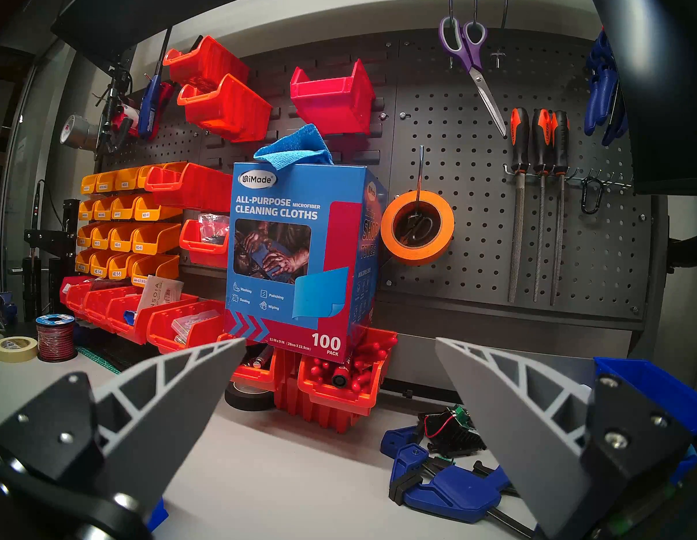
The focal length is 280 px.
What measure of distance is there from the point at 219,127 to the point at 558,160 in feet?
1.880

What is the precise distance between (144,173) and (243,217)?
0.443 metres

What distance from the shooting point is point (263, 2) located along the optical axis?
0.686 metres

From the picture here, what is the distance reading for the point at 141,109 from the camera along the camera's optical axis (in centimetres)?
51.4

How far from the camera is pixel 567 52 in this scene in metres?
0.391

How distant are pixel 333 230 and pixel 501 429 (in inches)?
10.93

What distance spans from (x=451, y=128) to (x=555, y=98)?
18.9cm

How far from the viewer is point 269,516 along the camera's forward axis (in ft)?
0.854

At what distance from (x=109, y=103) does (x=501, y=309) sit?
0.947 m

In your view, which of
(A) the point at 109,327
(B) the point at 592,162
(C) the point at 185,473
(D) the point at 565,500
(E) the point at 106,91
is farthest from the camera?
(E) the point at 106,91

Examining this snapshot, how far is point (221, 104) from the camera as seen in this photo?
16.84 inches

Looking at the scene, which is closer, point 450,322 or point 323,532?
point 323,532

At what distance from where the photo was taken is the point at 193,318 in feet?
1.657

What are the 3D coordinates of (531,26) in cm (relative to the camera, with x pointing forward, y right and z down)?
(48.6, 40.8, -53.5)

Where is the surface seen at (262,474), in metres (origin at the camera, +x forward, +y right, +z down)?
(0.323, -0.108, 0.259)

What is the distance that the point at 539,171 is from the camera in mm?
404

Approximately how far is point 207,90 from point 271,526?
710mm

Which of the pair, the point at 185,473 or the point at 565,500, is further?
the point at 185,473

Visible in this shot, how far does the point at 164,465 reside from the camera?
62 mm

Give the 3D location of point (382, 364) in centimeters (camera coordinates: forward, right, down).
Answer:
(34.5, 4.2, 11.7)

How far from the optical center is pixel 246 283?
36.6 centimetres

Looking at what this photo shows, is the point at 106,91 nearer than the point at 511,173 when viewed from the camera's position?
No

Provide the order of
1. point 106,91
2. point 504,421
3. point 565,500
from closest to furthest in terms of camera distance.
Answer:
1. point 565,500
2. point 504,421
3. point 106,91
